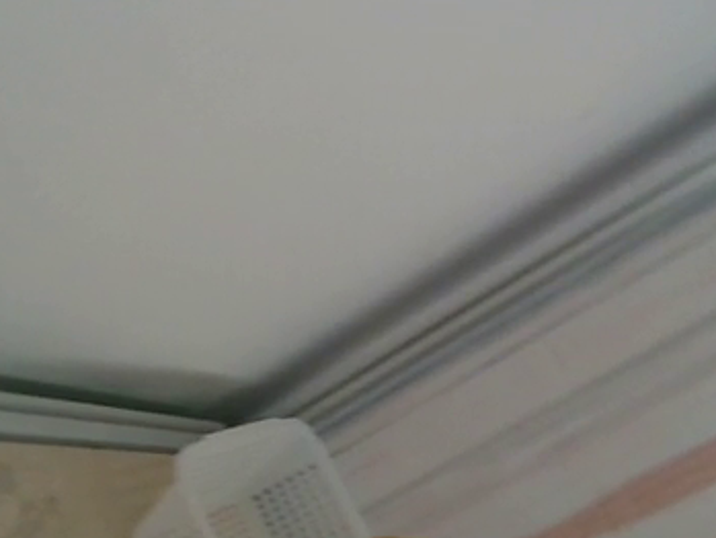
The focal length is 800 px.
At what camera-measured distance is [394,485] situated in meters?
0.894

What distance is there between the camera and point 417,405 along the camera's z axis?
903mm

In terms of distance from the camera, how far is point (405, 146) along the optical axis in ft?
2.288

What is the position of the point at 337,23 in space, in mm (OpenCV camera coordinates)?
(-14, -165, 544)

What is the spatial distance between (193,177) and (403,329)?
1.228ft

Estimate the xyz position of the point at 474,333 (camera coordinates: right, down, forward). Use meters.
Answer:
(0.130, 0.072, 0.892)

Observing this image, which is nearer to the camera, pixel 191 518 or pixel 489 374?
pixel 191 518

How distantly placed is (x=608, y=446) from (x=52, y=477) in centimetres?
52.8

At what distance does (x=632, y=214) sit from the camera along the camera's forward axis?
2.744 ft

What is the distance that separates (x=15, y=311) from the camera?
666mm

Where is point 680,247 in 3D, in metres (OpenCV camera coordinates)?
(0.329, -0.022, 0.816)

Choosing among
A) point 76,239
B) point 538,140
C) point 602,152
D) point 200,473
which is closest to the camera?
point 76,239

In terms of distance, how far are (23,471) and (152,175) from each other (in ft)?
0.867

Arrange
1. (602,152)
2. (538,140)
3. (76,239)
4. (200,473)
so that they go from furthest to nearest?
(602,152)
(538,140)
(200,473)
(76,239)

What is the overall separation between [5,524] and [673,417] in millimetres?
609

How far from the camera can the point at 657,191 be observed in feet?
2.725

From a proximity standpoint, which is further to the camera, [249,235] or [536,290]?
[536,290]

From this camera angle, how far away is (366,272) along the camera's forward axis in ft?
2.851

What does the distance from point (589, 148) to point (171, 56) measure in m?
0.491

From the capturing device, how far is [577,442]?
818 mm

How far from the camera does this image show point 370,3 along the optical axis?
539mm

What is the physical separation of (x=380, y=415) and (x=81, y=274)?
39.9 centimetres
